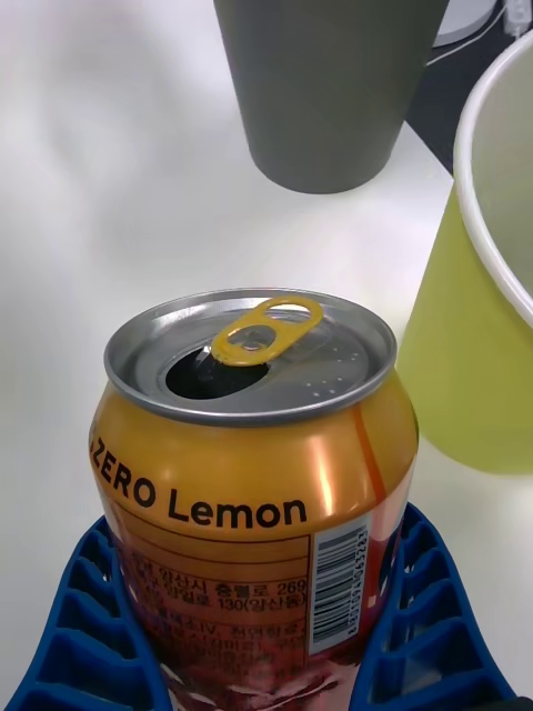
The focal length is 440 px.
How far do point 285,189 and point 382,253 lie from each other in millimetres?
125

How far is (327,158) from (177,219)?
6.27 inches

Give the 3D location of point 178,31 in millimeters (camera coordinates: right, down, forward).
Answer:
(-112, -439, 577)

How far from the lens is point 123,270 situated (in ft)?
1.378

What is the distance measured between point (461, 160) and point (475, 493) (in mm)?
255

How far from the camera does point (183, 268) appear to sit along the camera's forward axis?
1.381ft

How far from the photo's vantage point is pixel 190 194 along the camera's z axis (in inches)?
18.08

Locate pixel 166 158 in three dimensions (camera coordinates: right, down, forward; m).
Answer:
(-0.107, -0.223, 0.481)

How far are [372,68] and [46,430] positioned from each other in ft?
1.242

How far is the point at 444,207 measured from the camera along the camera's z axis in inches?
17.03

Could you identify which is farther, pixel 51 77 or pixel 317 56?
pixel 51 77

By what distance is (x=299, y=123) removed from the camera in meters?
0.368

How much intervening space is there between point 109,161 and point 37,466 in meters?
0.333

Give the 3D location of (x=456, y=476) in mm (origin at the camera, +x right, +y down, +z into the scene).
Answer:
(149, 90, 332)

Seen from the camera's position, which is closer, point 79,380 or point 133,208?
point 79,380

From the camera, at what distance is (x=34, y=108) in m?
0.517

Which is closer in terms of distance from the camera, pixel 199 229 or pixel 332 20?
pixel 332 20

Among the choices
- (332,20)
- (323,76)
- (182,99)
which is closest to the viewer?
(332,20)

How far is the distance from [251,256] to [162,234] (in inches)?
3.68

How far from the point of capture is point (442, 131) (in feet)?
4.452

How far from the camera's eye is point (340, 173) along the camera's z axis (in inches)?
16.56

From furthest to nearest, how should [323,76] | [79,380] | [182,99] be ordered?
[182,99] > [79,380] > [323,76]

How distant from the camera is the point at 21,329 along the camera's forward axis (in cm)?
39.7
